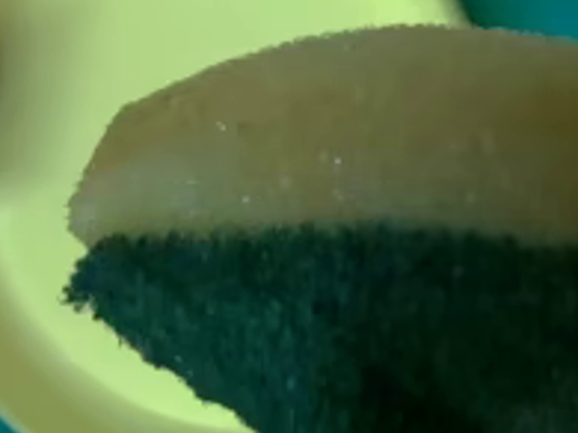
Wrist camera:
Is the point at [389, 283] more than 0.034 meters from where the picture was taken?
Yes.
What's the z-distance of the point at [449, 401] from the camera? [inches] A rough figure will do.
3 inches.
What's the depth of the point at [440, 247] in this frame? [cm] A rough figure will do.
7 centimeters.
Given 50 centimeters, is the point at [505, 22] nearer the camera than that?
Yes.
